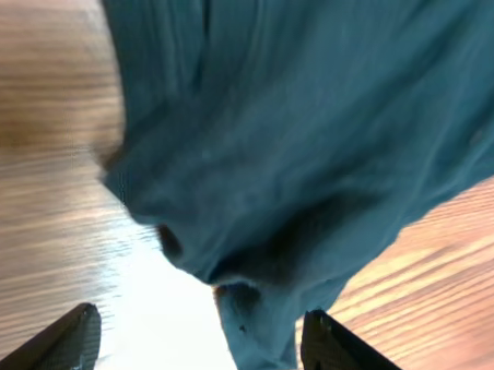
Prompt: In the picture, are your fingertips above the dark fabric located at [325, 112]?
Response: No.

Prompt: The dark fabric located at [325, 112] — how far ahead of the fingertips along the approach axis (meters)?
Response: Projected onto the approach axis, the distance from the fingertips to the dark fabric located at [325, 112] comes to 0.088 meters.

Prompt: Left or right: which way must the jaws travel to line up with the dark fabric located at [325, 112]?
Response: Compared with the jaws, the dark fabric located at [325, 112] is off to the right.

